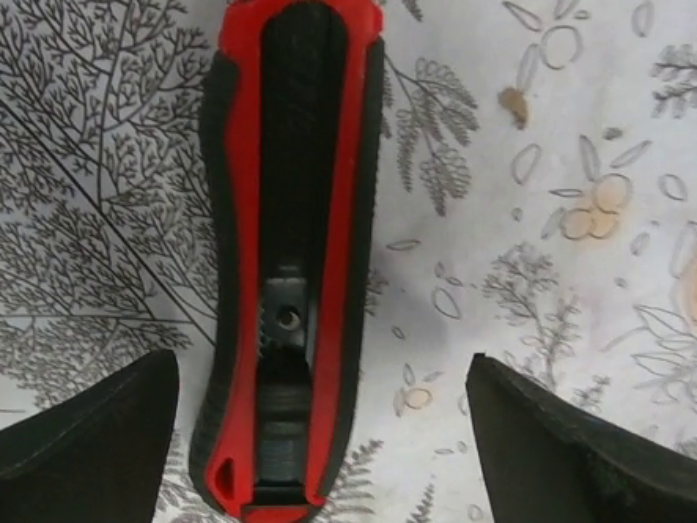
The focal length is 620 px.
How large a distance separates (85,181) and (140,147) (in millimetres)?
14

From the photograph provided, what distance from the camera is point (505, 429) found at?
0.12 meters

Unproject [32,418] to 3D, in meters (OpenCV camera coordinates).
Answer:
(-0.051, 0.025, 0.096)

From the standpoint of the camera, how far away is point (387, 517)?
7.75 inches

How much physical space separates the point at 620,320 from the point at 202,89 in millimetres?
118

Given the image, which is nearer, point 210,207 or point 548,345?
point 210,207

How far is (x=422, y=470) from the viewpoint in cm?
18.6

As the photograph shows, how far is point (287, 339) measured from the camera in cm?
13.4

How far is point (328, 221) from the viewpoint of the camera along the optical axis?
120 millimetres

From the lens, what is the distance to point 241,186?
0.11m

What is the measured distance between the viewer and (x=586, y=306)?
15.8 centimetres

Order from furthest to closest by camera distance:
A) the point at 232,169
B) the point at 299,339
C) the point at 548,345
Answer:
the point at 548,345 > the point at 299,339 > the point at 232,169

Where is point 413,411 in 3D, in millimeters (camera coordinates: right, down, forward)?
(18, 42, 172)

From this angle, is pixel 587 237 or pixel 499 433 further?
pixel 587 237

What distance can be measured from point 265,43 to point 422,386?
101 millimetres

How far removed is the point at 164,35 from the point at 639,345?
0.14 m

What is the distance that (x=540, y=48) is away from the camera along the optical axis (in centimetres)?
12.3

